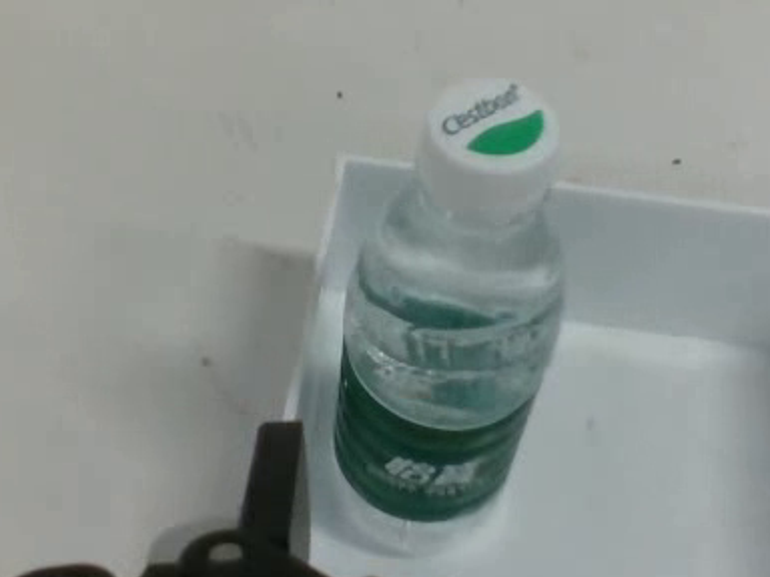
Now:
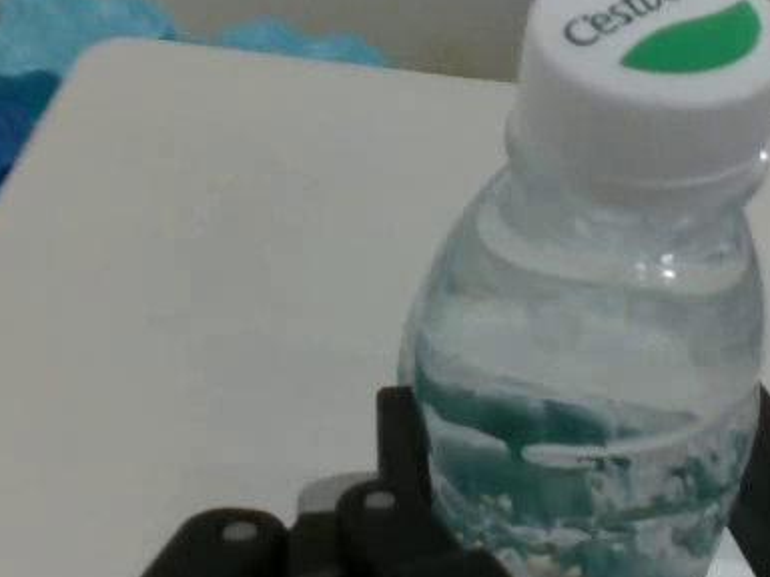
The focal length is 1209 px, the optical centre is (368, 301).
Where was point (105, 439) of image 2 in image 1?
[20, 194]
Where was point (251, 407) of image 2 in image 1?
[174, 169]
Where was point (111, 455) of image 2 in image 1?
[26, 210]
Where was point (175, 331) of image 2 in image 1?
[98, 90]
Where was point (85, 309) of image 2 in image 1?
[5, 64]
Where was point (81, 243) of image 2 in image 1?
out of view
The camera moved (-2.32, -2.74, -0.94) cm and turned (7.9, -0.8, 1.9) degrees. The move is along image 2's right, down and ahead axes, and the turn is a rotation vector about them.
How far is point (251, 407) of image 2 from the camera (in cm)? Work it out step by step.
Match in image 1: (174, 169)
Lens distortion: small
Without the rotation = (174, 169) rotated by (-7.9, 0.8, -1.9) degrees = (191, 342)
Disparity in y = 342 - 407 = -65 px
Pixels from centre = 342 - 301 = 41 px
Depth = (focal length * move down - pixels from centre * move ahead) / disparity = (1209 * (-2.74) - 41 * (-0.94)) / (-65) = (-3312.66 - (-38.54)) / (-65) = -3274.12 / (-65) = 50.4 cm
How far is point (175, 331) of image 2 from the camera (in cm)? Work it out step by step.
Match in image 1: (98, 90)
Lens distortion: small
Without the rotation = (98, 90) rotated by (-7.9, 0.8, -1.9) degrees = (115, 268)
Disparity in y = 268 - 331 = -63 px
Pixels from centre = 268 - 301 = -33 px
Depth = (focal length * move down - pixels from centre * move ahead) / disparity = (1209 * (-2.74) - (-33) * (-0.94)) / (-63) = (-3312.66 - 31.02) / (-63) = -3343.68 / (-63) = 53.1 cm
